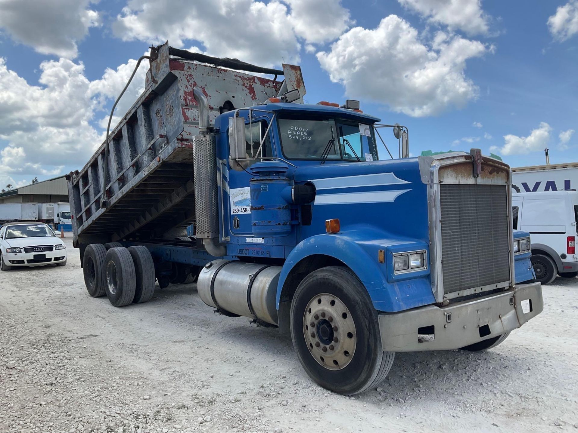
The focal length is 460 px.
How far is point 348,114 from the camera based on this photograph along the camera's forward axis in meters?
5.86

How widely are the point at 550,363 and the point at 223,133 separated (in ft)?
15.3

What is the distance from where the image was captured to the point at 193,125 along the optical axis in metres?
6.66

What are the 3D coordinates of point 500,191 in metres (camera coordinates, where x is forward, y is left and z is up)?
(4.64, -2.14, 0.25)

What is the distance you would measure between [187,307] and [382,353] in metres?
5.08

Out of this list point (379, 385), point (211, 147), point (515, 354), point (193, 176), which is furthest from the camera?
point (193, 176)

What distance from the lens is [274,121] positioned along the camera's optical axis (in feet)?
17.7

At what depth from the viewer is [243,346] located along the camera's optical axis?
226 inches

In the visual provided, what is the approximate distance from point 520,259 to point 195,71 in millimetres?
5034

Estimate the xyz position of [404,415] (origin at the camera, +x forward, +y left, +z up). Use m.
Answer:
(3.72, -0.94, -1.62)

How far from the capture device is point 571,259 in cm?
987

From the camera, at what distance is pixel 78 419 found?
3.73 metres

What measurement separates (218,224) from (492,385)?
12.4 ft

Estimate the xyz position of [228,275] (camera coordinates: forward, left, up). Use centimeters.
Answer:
(589, 77, -76)

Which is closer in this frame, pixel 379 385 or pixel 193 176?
pixel 379 385

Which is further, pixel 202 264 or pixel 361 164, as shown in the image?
pixel 202 264

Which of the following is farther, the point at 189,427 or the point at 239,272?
the point at 239,272

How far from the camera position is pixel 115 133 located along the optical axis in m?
8.41

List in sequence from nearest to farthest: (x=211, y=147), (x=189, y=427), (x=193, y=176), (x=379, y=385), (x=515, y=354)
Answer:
(x=189, y=427) → (x=379, y=385) → (x=515, y=354) → (x=211, y=147) → (x=193, y=176)

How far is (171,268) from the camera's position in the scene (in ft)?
31.2

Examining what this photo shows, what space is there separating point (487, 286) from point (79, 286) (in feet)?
31.4

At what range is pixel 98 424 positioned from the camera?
143 inches

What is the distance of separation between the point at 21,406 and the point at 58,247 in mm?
11973
